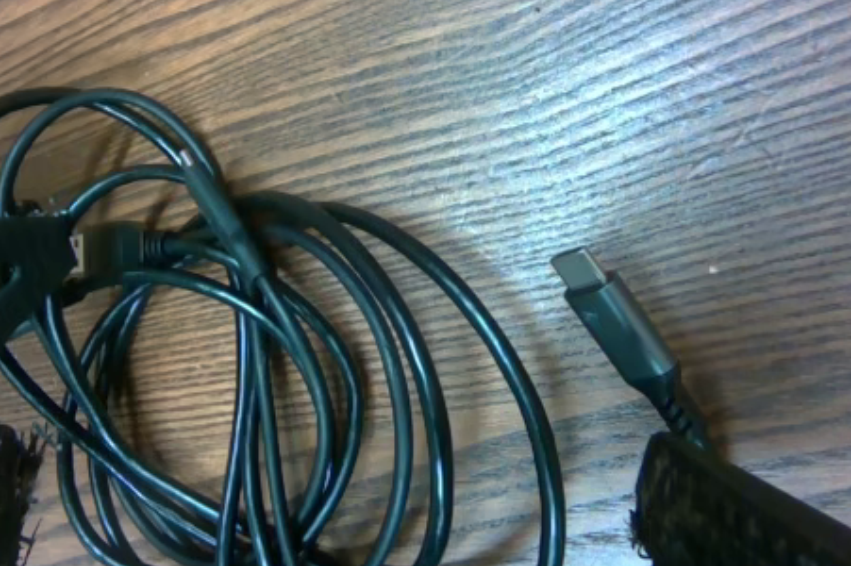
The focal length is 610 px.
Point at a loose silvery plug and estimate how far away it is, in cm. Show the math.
Pixel: (612, 319)
Opposite edges: (615, 365), (659, 335)
Size in the image = √((659 − 615)² + (365 − 335)²) = 53 px
Actual size ≈ 1.0 cm
Distance = focal length × actual size / size in the image = 610 × 1.0 / 53 = 11.5 cm
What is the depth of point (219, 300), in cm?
16.7
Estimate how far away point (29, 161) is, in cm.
21.5
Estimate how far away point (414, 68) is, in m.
0.157
